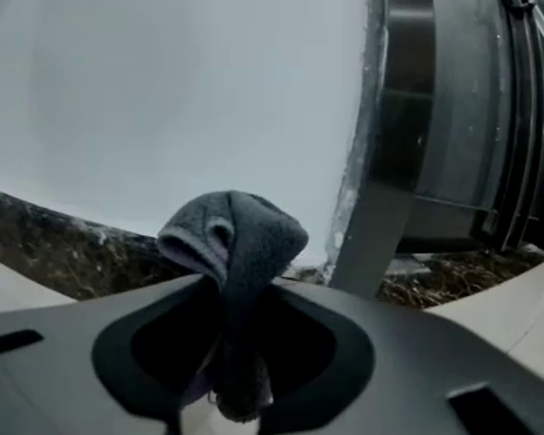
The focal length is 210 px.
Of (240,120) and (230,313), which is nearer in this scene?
(230,313)

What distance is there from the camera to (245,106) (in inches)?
6.33

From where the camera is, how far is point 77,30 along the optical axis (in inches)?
3.72

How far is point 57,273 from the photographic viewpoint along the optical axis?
17.0 centimetres

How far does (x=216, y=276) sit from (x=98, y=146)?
0.572ft

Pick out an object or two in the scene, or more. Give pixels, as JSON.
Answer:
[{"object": "speckled baseboard", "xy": [43, 223]}, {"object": "grey cloth", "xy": [233, 231]}]

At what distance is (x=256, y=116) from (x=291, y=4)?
118 millimetres

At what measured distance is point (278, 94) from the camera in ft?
0.530

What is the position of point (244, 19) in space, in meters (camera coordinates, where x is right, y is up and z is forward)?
(-0.018, 0.174, 0.130)

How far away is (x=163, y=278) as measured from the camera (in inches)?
7.26

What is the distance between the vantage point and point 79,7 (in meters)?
0.082

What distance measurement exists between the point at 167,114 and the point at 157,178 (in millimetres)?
60

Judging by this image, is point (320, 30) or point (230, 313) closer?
point (230, 313)

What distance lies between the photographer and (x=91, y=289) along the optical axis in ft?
0.600

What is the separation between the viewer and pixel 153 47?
125mm

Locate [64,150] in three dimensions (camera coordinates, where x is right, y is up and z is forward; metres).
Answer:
(-0.213, 0.058, 0.141)

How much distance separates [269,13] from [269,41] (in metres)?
0.029
